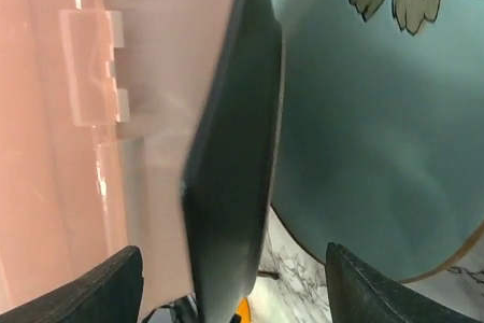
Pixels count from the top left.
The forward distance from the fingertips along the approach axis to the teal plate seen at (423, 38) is 3.1 in.
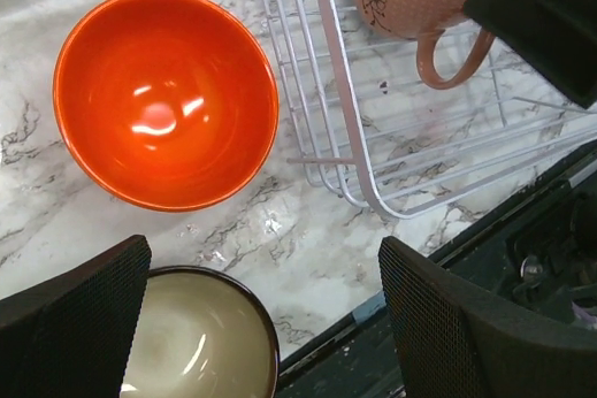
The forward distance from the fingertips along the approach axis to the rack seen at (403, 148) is 6.8 in.
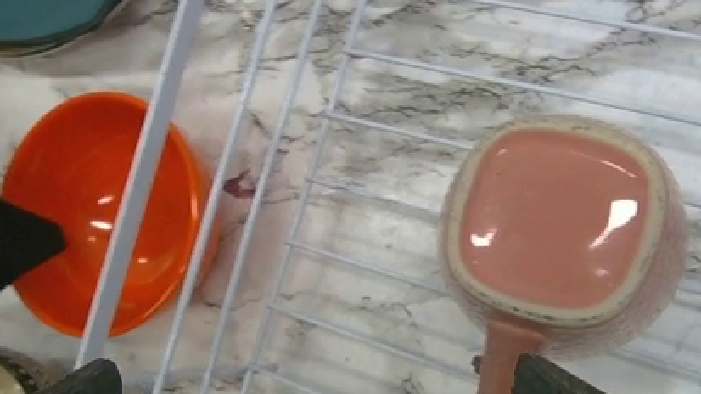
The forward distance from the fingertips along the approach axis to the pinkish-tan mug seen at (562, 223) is 1.3 in.
